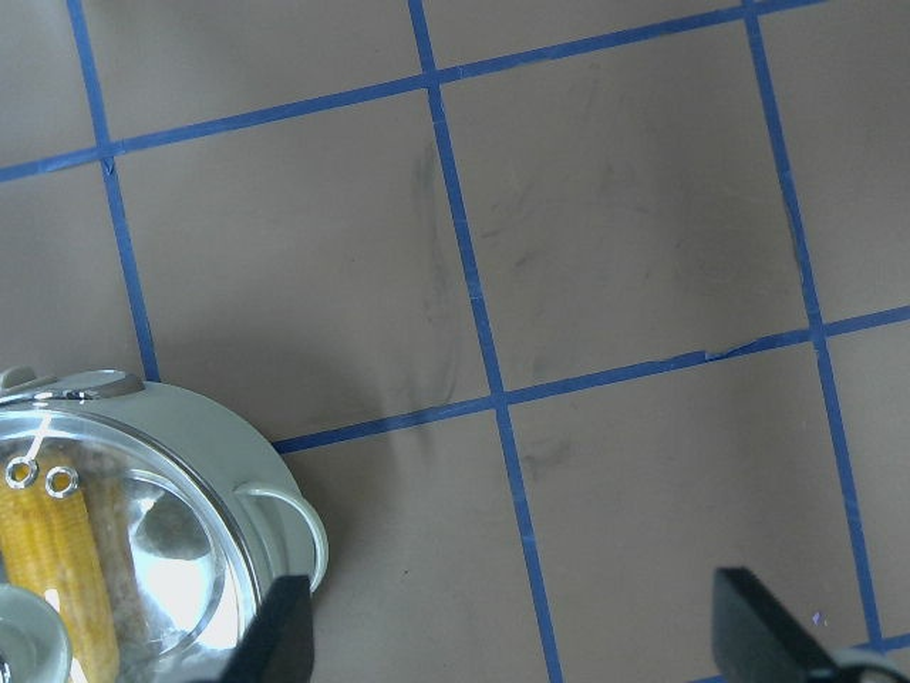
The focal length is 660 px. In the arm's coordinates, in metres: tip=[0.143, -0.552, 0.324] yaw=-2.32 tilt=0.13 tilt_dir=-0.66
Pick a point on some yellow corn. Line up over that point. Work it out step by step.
Yellow corn: pixel (49, 548)
Spot straight below the gripper: (482, 439)
Offset right in the image ≈ -0.272 m
Offset up in the image ≈ -0.055 m
Image right, in the arm's axes = (cos(yaw), sin(yaw)) = (cos(-2.32), sin(-2.32)) = (-0.681, -0.732)
Image up, in the arm's axes = (-sin(yaw), cos(yaw)) = (0.732, -0.681)
Move = offset right * image right + offset up * image up = -0.272 * (-0.681, -0.732) + (-0.055) * (0.732, -0.681) = (0.145, 0.237) m
Goal = tip + move = (0.143, -0.552) + (0.145, 0.237) = (0.288, -0.315) m
Length of the move = sqrt(0.145^2 + 0.237^2) = 0.278 m
Lined up already (within 0.02 m)? 0.278 >= 0.02, so no
